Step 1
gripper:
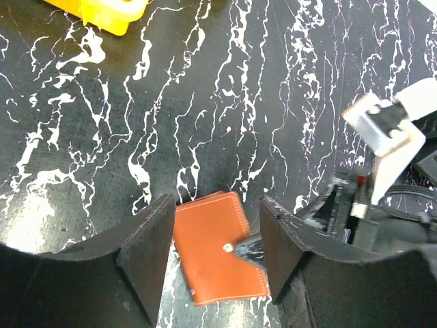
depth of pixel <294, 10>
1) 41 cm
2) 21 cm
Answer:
1
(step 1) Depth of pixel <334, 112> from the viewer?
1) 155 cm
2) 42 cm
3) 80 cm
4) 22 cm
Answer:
2
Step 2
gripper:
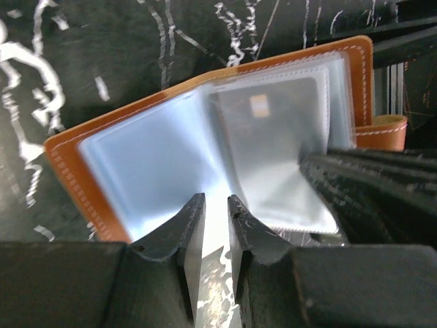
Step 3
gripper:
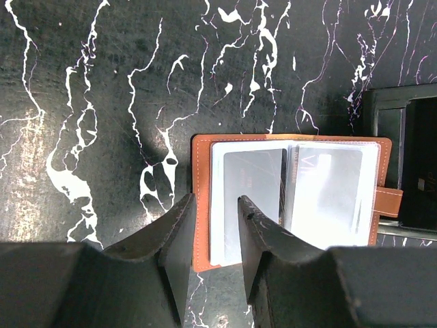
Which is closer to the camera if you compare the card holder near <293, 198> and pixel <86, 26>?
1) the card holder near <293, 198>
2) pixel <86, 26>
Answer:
2
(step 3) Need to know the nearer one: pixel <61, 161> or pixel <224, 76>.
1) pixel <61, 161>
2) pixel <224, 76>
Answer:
1
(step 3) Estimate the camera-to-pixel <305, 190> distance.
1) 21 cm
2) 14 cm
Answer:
1
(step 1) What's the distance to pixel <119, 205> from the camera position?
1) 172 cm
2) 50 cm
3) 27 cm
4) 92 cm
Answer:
3
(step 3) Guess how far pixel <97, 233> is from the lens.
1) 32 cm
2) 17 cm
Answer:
2
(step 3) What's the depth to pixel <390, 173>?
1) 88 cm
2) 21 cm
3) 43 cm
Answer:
2
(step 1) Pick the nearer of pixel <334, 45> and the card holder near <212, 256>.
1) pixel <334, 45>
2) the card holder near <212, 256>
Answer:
2
